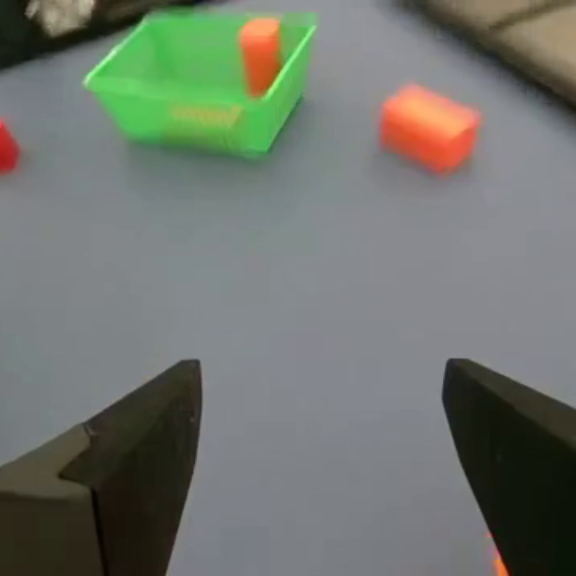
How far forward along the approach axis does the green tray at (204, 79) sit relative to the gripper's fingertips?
39.1 centimetres
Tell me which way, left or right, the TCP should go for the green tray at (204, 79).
Left
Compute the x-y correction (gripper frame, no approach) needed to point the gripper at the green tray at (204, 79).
7.3 centimetres to the left; 7.0 centimetres up
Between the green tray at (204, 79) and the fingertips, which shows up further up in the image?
The green tray at (204, 79)
